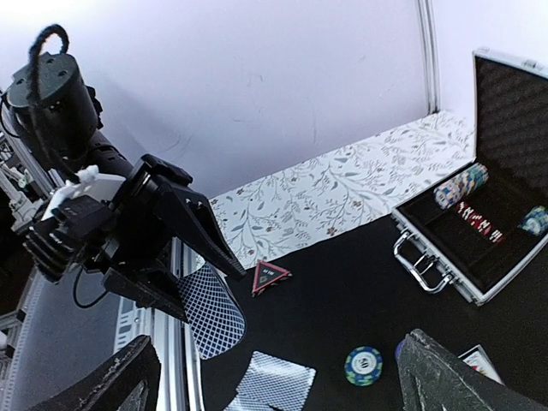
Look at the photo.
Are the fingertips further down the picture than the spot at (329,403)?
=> no
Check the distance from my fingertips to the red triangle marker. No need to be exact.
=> 35 cm
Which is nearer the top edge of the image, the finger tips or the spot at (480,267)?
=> the spot at (480,267)
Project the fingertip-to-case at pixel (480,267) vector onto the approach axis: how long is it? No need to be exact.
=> 19 cm
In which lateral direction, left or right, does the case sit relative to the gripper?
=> right
